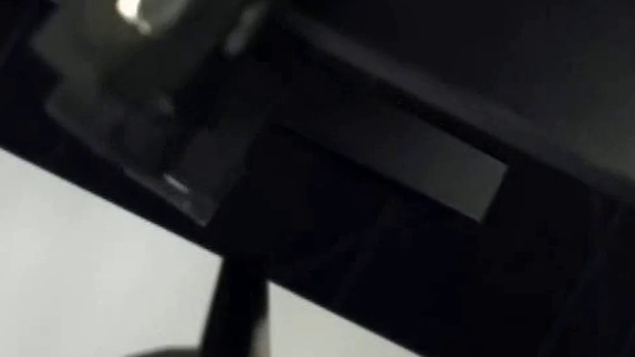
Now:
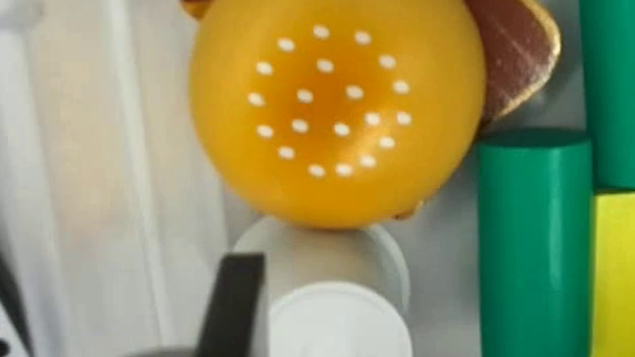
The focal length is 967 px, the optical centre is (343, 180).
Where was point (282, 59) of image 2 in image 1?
out of view
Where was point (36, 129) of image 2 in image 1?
out of view
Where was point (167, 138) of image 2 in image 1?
out of view
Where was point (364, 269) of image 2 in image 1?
out of view
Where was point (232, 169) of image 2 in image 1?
out of view
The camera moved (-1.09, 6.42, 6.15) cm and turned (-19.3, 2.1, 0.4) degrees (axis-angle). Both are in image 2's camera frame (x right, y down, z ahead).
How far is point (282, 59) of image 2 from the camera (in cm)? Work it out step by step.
In image 1: out of view, so can't triangulate
Depth by eye ≈ 20.7 cm
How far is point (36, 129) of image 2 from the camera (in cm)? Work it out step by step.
In image 1: out of view, so can't triangulate
Depth by eye ≈ 12.9 cm
